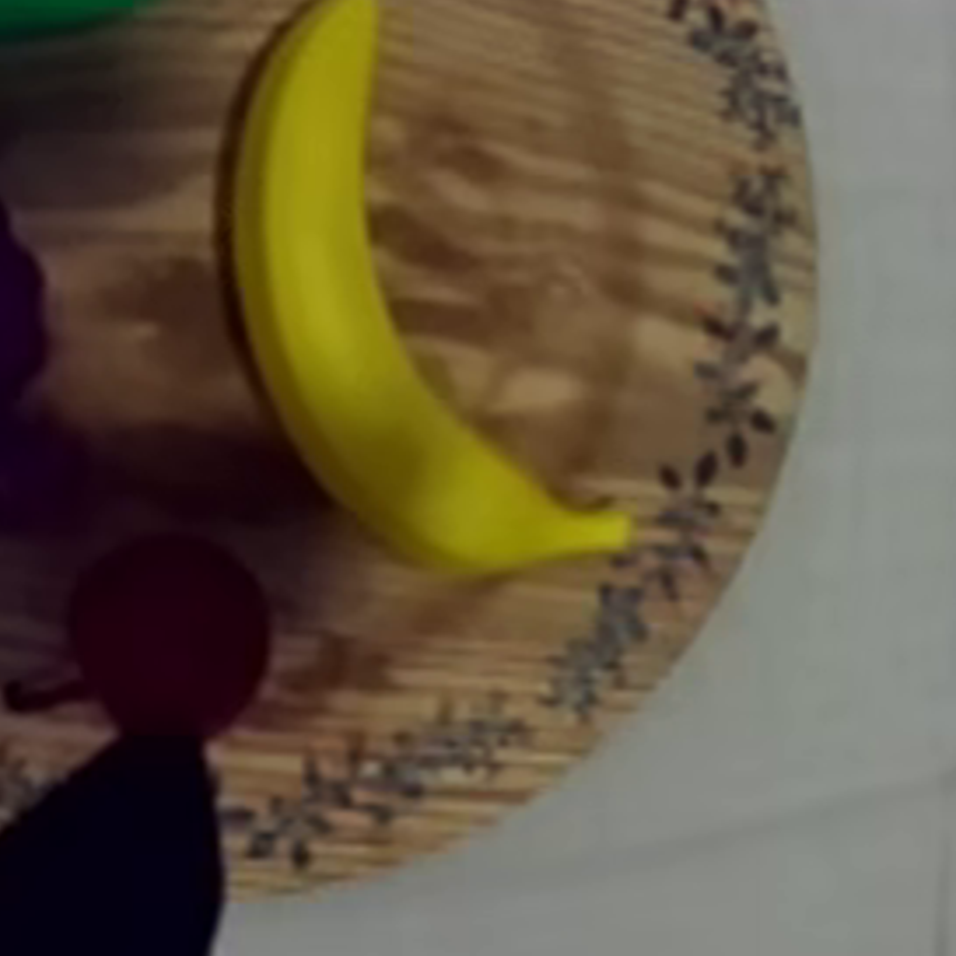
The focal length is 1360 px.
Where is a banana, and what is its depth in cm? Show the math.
Location: (446, 499)
Opposite edges: (263, 76), (502, 567)
Size in the image = √((502 - 263)² + (567 - 76)²) = 546 px
True size ≈ 14.2 cm
Distance = focal length · true size / size in the image = 1360 · 14.2 / 546 = 35.4 cm
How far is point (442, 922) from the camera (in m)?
0.375
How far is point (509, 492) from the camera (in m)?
0.354
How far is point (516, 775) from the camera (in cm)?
38.0
